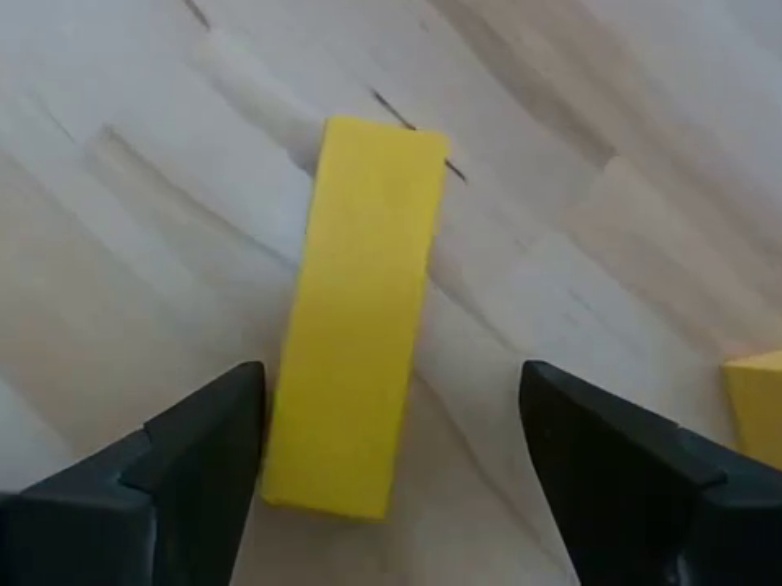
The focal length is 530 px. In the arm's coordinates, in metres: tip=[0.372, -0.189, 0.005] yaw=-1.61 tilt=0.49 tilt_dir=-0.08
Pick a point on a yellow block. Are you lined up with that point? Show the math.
Yellow block: pixel (341, 391)
Going straight down, the gripper lands at: (390, 384)
Error right in the picture ~ -0.010 m
Error up in the picture ~ -0.001 m
Picture right, in the arm's axes = (cos(yaw), sin(yaw)) = (cos(-1.61), sin(-1.61)) = (-0.039, -0.999)
Picture up, in the arm's axes = (-sin(yaw), cos(yaw)) = (0.999, -0.039)
Move = error right * picture right + error up * picture up = -0.010 * (-0.039, -0.999) + (-0.001) * (0.999, -0.039) = (-0.001, 0.010) m
Target = tip + move = (0.372, -0.189) + (-0.001, 0.010) = (0.371, -0.179) m
Distance to move = sqrt((-0.001)**2 + 0.010**2) = 0.010 m
Lined up (within 0.02 m)? 0.010 < 0.02, so yes
